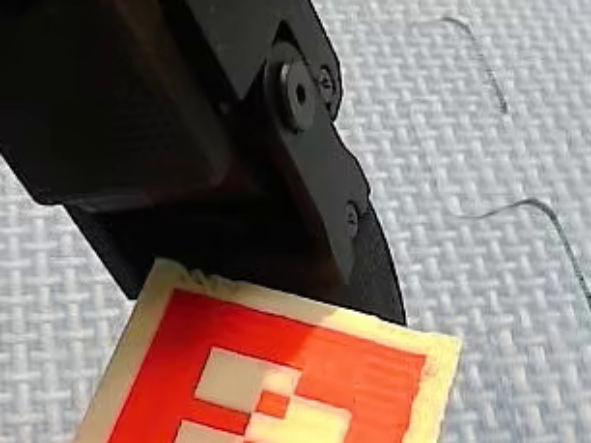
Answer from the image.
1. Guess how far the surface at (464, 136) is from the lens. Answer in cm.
approximately 23.9 cm
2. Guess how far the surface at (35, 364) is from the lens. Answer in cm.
approximately 18.6 cm
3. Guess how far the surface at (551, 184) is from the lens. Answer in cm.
approximately 23.1 cm
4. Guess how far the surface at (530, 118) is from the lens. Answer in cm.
approximately 24.7 cm
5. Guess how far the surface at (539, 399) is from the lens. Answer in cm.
approximately 19.2 cm
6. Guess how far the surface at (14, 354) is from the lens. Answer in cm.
approximately 18.7 cm
